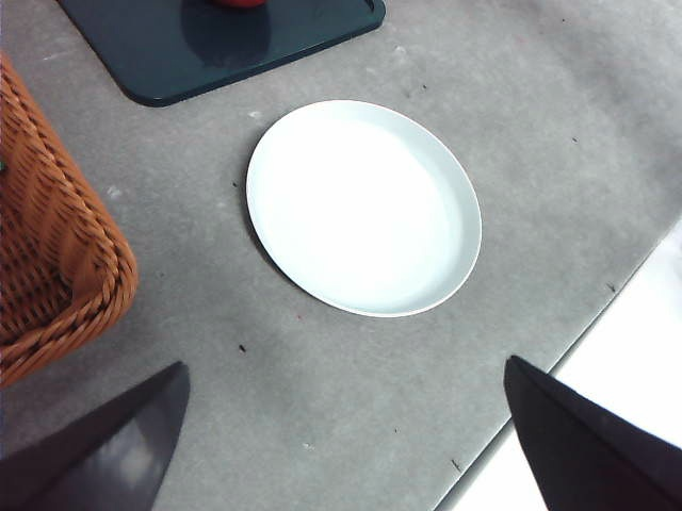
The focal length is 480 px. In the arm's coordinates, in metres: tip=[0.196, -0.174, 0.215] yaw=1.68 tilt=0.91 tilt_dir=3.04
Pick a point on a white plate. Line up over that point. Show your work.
White plate: at (362, 208)
Spot straight below the gripper: (269, 467)
Offset right in the image ≈ 0.057 m
Offset up in the image ≈ 0.187 m
Image right, in the arm's axes = (cos(yaw), sin(yaw)) = (cos(1.68), sin(1.68)) = (-0.109, 0.994)
Image up, in the arm's axes = (-sin(yaw), cos(yaw)) = (-0.994, -0.109)
Move = offset right × image right + offset up × image up = 0.057 × (-0.109, 0.994) + 0.187 × (-0.994, -0.109) = (-0.192, 0.036) m
New position = tip + move = (0.196, -0.174) + (-0.192, 0.036) = (0.004, -0.138) m
Length of the move = √((-0.192)² + 0.036²) = 0.195 m
Lined up before moving (within 0.02 m)? 0.195 ≥ 0.02, so no
